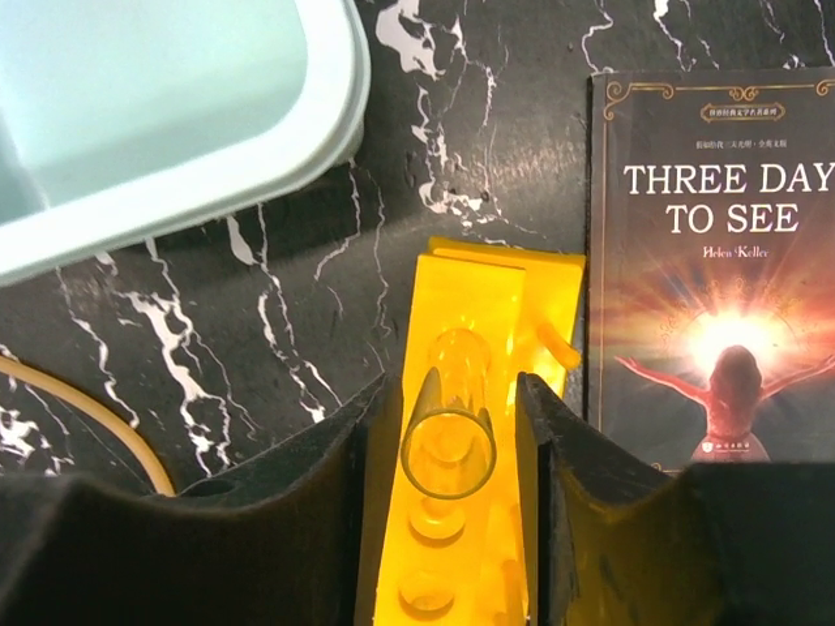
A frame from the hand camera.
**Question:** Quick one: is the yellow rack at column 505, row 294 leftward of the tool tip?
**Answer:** nope

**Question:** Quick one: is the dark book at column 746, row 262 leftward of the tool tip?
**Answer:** nope

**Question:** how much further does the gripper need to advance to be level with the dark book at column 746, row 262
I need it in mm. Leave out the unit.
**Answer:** 116

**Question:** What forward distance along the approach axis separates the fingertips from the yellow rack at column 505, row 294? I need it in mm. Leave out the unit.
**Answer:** 51

